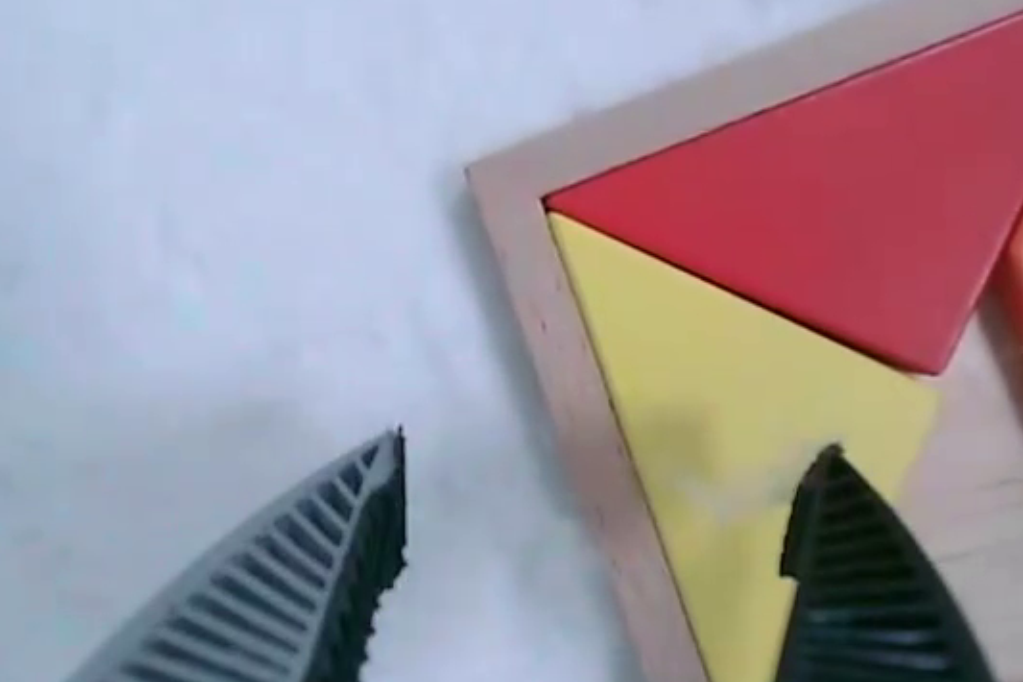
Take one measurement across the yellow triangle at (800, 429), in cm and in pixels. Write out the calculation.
Actual span ≈ 4.7 cm
Edges: (642, 486), (929, 384)
Span in pixels = √((929 − 642)² + (486 − 384)²) = 305 px
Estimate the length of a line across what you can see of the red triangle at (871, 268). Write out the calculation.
Actual span ≈ 4.5 cm
Edges: (805, 97), (911, 371)
Span in pixels = √((911 − 805)² + (371 − 97)²) = 294 px
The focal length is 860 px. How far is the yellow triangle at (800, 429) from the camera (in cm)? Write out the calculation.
Depth = focal length × actual span ÷ span in pixels = 860 × 4.7 ÷ 305 = 13.3 cm
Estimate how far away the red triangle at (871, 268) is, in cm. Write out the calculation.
Depth = focal length × actual span ÷ span in pixels = 860 × 4.5 ÷ 294 = 13.2 cm
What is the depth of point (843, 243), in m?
0.14
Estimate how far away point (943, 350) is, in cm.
13.3
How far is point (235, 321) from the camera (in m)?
0.16
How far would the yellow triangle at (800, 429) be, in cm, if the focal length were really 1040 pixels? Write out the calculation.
Depth = focal length × actual span ÷ span in pixels = 1040 × 4.7 ÷ 305 = 16.0 cm
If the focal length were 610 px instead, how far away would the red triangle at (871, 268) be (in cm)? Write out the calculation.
Depth = focal length × actual span ÷ span in pixels = 610 × 4.5 ÷ 294 = 9.3 cm
